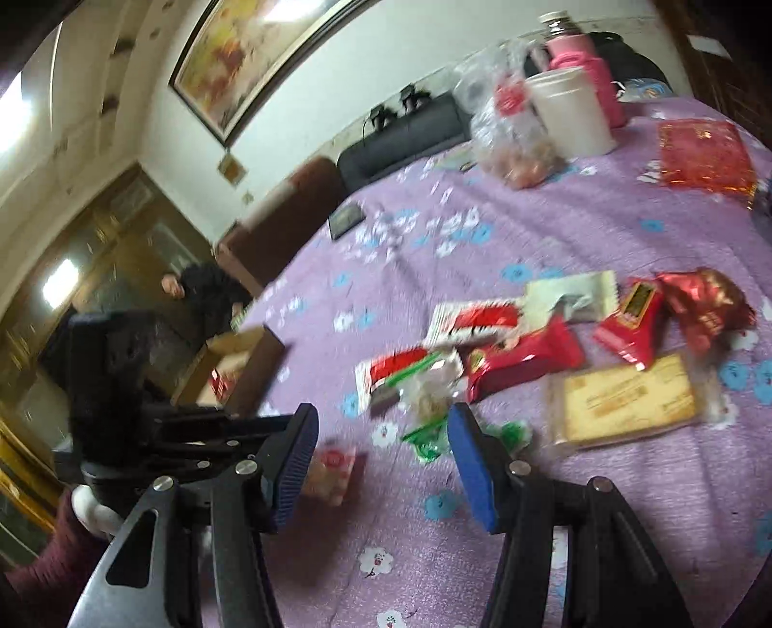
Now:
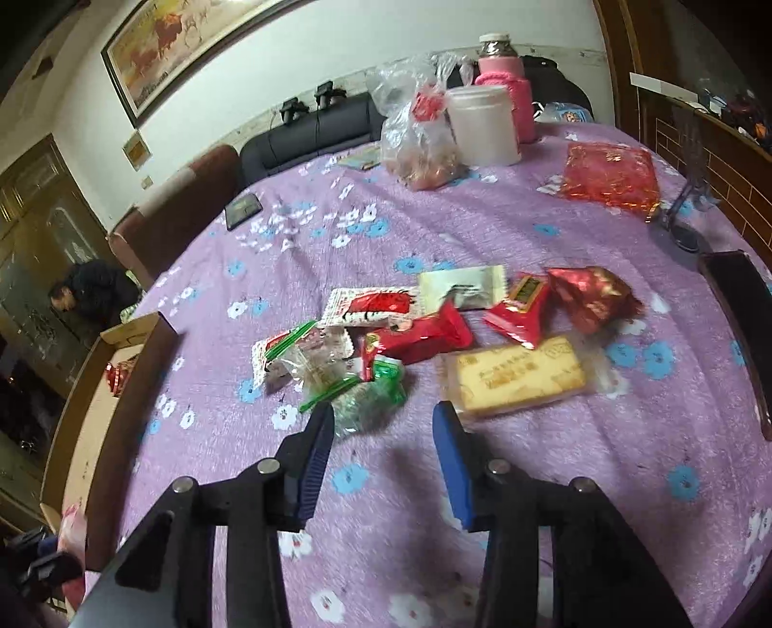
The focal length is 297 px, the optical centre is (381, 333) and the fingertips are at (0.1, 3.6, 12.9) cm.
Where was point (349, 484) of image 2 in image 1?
[439, 510]
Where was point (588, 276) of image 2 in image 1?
[701, 281]
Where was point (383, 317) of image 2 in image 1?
[490, 332]
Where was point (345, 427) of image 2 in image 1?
[444, 452]
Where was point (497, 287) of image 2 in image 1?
[608, 296]
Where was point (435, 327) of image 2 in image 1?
[543, 344]
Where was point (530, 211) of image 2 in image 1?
[634, 204]
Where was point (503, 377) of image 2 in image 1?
[612, 403]
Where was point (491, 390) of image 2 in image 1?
[598, 419]
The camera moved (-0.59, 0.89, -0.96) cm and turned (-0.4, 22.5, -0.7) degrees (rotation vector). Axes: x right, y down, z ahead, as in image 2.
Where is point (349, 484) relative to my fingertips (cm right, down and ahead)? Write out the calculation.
In image 1: (439, 510)
Lens distortion: too large to triangulate
Depth ≈ 13.7 cm
Right of the camera ≈ -1.6 cm
Down from the camera ≈ 7.7 cm
From the fingertips = (right, down, depth) − fingertips = (-1.6, 7.7, 13.7) − (0.1, 3.6, 12.9) = (-1.7, 4.1, 0.8) cm
Between the fingers? no
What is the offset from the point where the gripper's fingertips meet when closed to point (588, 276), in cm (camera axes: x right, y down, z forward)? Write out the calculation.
In image 1: (701, 281)
Lens distortion: too large to triangulate
Depth ≈ 13.5 cm
Right of the camera ≈ 11.7 cm
Down from the camera ≈ -3.2 cm
From the fingertips = (right, down, depth) − fingertips = (11.7, -3.2, 13.5) − (0.1, 3.6, 12.9) = (11.6, -6.8, 0.6) cm
Between the fingers? no
